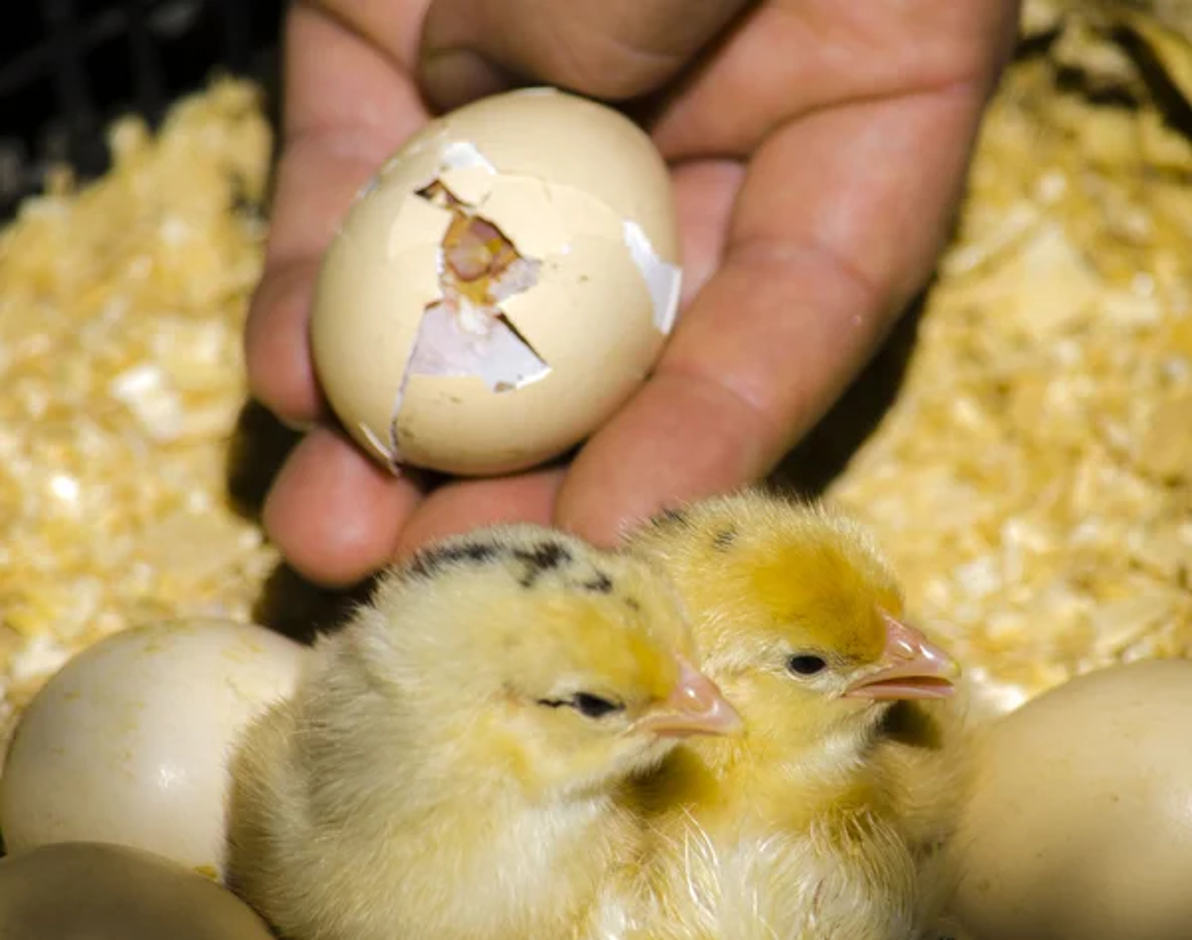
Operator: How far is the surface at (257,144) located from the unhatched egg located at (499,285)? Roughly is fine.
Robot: The distance of the surface at (257,144) from the unhatched egg located at (499,285) is about 123 millimetres.
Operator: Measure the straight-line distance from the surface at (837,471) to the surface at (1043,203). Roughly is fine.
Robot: The surface at (837,471) and the surface at (1043,203) sit about 62 millimetres from each other.
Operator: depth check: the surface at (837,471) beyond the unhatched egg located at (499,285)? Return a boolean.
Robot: True
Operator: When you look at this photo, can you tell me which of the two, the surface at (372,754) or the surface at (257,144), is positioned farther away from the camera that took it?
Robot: In terms of distance to the camera, between the surface at (372,754) and the surface at (257,144) the larger belongs to the surface at (257,144).
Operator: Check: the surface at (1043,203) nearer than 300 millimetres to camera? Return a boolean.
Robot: False
